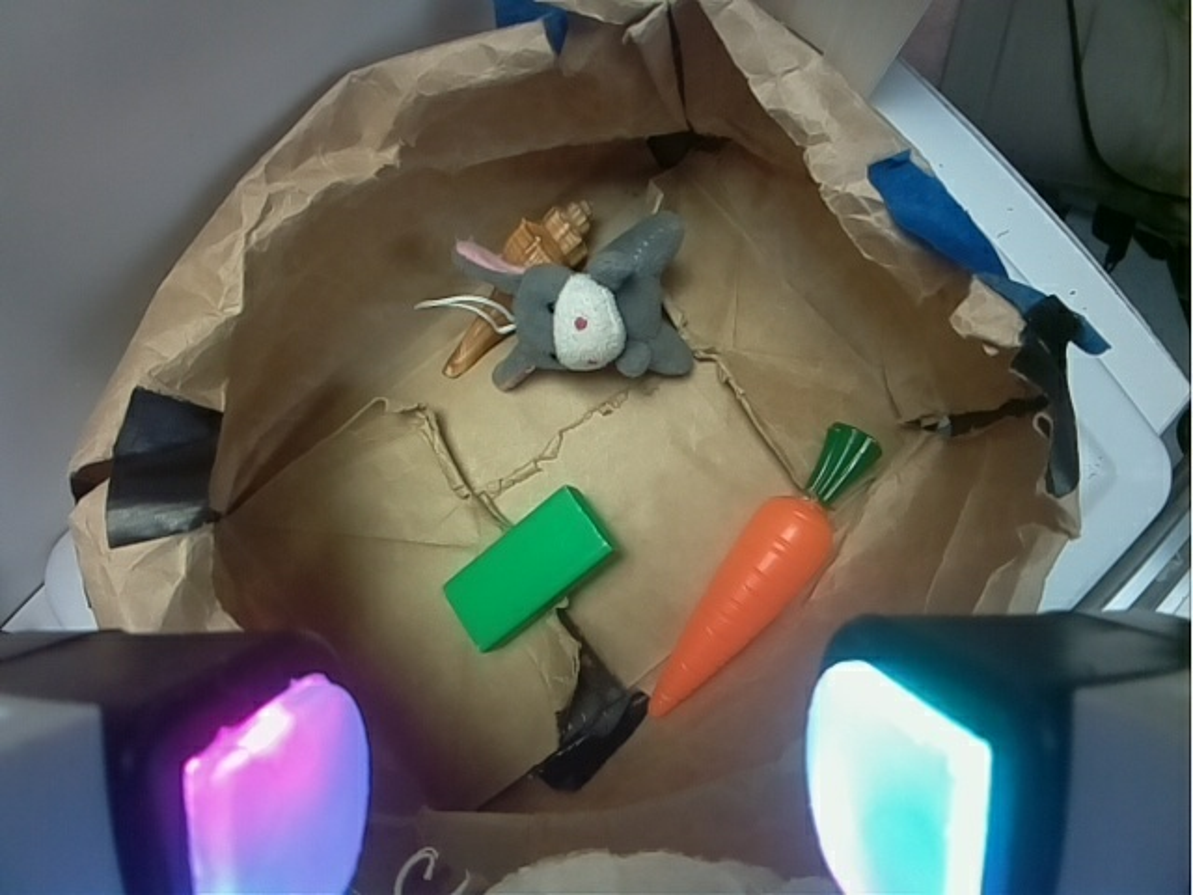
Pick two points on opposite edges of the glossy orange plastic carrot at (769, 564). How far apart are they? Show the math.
Real size ≈ 12.9 cm
Endpoints: (655, 715), (868, 437)
Size in the image = √((868 - 655)² + (715 - 437)²) = 350 px
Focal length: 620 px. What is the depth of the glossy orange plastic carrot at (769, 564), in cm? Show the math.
Distance from the camera = focal length × real size / size in the image = 620 × 12.9 / 350 = 22.9 cm
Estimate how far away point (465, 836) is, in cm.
15.0
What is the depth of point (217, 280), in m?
0.162
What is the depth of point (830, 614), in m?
0.228
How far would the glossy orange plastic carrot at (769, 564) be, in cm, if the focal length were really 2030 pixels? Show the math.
Distance from the camera = focal length × real size / size in the image = 2030 × 12.9 / 350 = 74.8 cm
